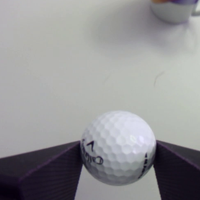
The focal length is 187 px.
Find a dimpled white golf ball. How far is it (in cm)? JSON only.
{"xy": [118, 147], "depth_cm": 10.7}
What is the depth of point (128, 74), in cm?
23.0
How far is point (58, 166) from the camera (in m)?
0.085
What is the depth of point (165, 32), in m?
0.238
